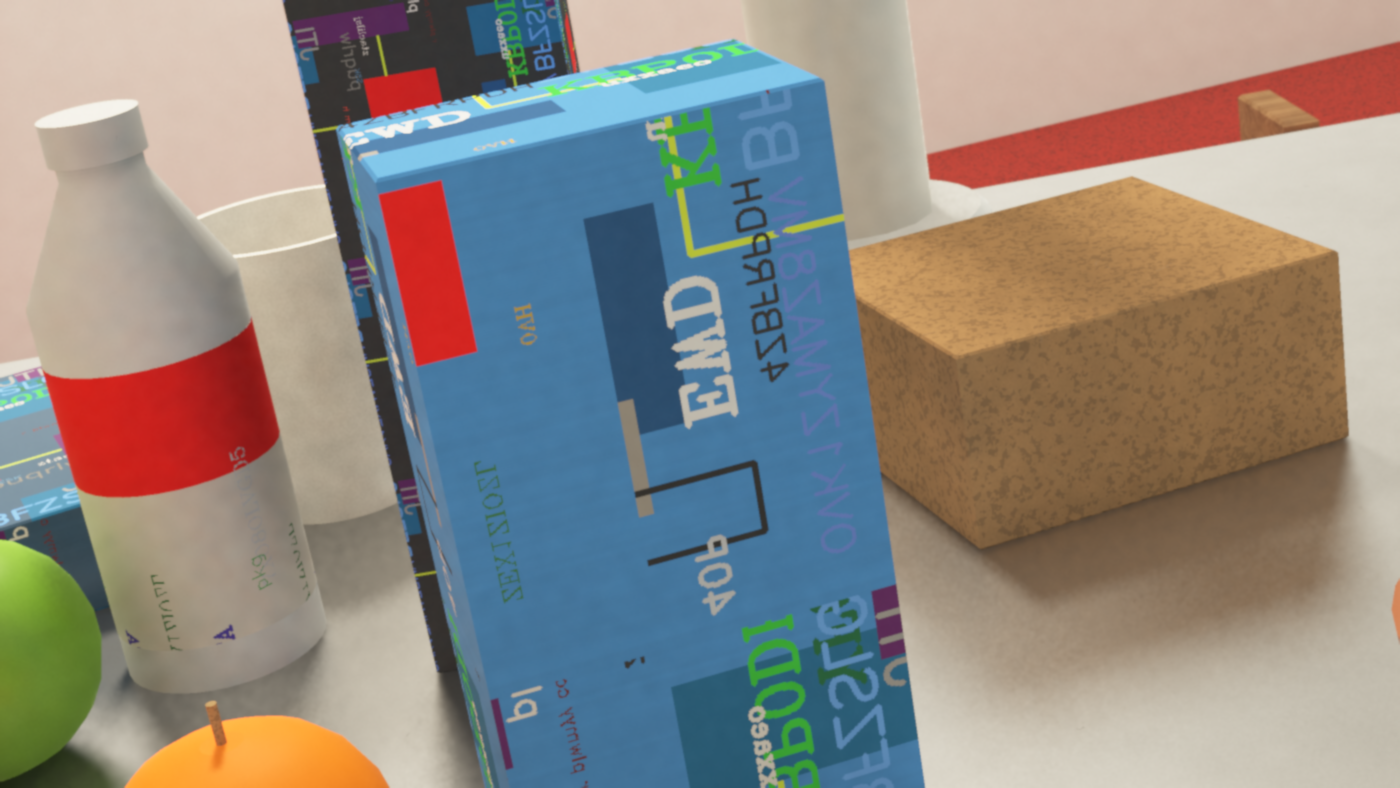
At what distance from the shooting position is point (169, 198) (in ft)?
2.060

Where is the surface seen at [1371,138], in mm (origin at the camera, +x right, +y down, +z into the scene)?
(319, -122, 1006)

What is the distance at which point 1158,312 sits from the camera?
25.70 inches

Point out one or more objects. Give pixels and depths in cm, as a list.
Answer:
- box [1094,354]: 65.0 cm

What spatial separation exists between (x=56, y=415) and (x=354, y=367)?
0.129 meters

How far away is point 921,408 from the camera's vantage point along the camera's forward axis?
0.672 m

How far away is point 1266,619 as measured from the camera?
1.925 ft

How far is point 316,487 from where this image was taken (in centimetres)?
75.8

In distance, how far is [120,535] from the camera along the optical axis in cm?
63.7

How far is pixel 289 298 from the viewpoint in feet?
2.374

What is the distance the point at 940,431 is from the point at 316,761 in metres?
0.257

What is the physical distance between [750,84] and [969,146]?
156.58 inches

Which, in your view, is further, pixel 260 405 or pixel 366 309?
pixel 260 405

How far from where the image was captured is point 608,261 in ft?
1.529

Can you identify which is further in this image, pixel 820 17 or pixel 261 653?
pixel 820 17

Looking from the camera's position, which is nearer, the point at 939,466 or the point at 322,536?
the point at 939,466

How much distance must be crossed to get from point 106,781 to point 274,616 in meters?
0.074

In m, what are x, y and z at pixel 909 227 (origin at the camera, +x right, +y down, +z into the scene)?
(0.086, -0.068, 0.870)
